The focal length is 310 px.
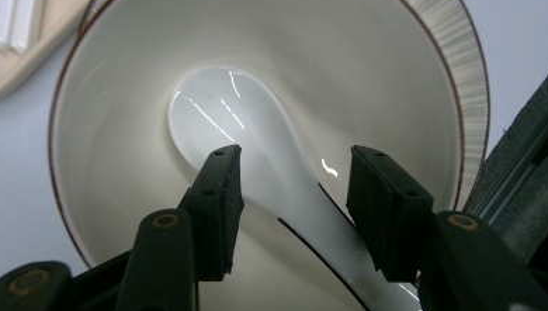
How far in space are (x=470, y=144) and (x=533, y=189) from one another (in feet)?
3.663

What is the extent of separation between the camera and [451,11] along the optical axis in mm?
147

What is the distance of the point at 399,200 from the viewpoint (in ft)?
0.242

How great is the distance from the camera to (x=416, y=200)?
72mm

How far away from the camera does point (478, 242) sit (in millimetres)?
62

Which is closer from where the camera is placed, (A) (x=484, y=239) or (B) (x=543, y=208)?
(A) (x=484, y=239)

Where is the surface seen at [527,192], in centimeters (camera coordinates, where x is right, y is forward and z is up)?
(80.9, 97.9, -11.7)

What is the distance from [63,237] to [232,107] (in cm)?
10.0

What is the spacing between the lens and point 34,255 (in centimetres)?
13.8

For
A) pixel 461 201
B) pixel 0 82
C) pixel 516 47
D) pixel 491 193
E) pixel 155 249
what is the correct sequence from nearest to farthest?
pixel 155 249
pixel 0 82
pixel 461 201
pixel 516 47
pixel 491 193

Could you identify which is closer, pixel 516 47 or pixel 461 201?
pixel 461 201

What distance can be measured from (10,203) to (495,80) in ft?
0.888

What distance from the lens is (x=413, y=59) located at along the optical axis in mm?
106

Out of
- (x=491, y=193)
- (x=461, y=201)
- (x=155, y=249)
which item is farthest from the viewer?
(x=491, y=193)

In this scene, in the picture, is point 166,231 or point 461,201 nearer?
point 166,231

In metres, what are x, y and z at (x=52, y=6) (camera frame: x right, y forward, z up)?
(-0.099, 0.135, 0.067)

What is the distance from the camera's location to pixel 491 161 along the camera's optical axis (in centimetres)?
94.9

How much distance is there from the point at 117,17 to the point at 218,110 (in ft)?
0.200

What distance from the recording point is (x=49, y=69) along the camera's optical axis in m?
0.137

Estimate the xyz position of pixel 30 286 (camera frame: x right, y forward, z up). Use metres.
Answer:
(-0.043, 0.053, -0.023)

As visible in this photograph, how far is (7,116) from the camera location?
0.135 m

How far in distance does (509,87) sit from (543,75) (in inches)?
1.08

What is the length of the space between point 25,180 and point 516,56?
0.922 ft
